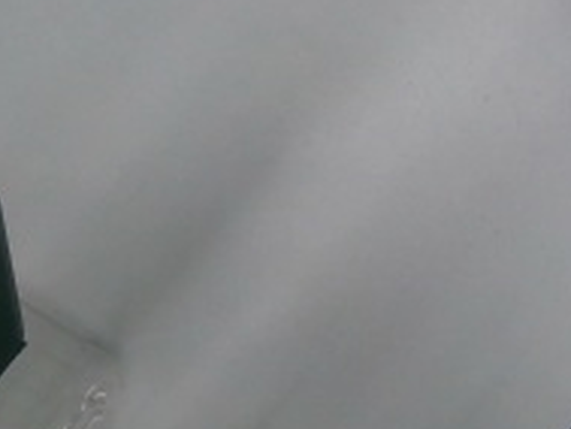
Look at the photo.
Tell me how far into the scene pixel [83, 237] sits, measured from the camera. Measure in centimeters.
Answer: about 16.5 centimetres
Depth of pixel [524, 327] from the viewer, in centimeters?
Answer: about 19.9 centimetres
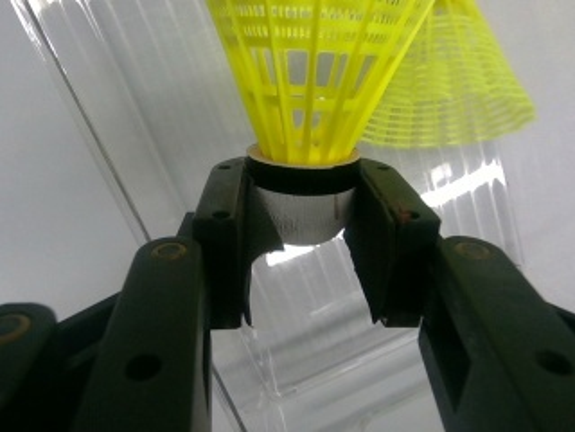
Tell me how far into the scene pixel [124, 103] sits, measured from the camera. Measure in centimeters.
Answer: about 15.7 centimetres
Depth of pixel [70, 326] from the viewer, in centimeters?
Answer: about 6.5 centimetres
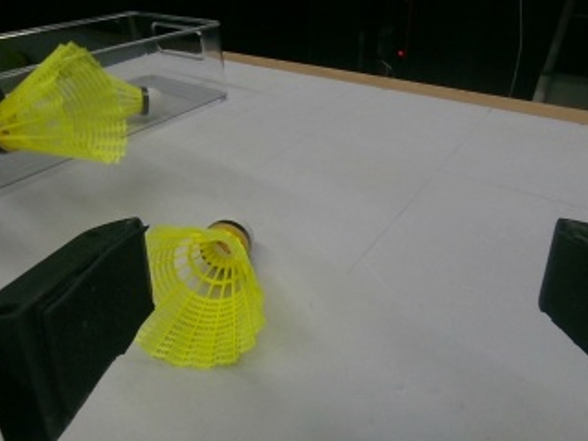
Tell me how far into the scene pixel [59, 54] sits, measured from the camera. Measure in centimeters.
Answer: about 20.7 centimetres
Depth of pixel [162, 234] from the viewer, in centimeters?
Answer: about 17.1 centimetres
